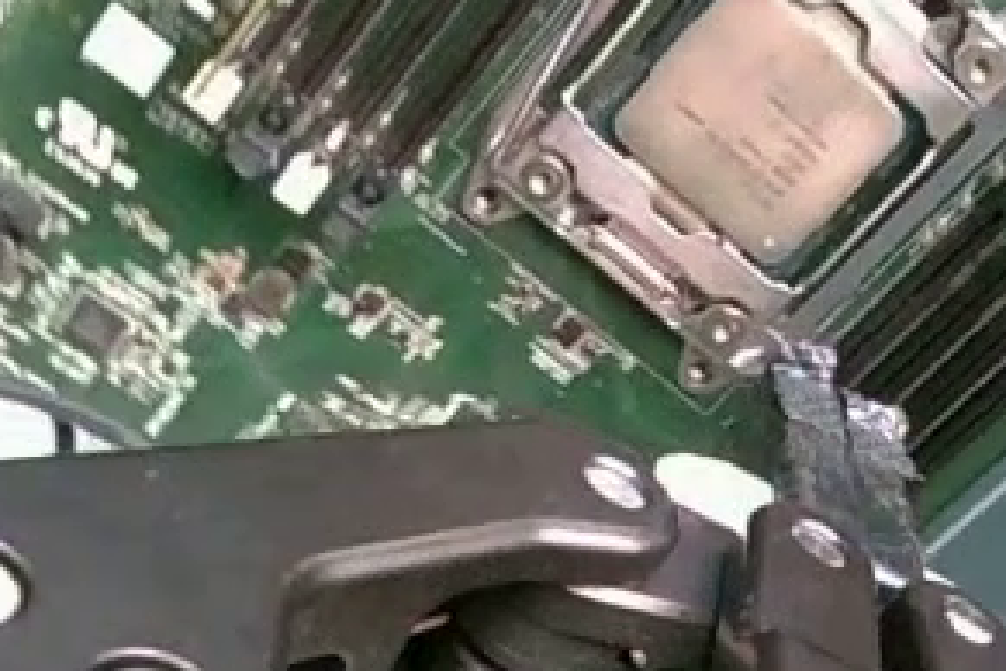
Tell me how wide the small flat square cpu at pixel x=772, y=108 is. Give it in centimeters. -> 4.3 centimeters
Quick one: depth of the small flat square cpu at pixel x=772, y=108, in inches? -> 9.9 inches
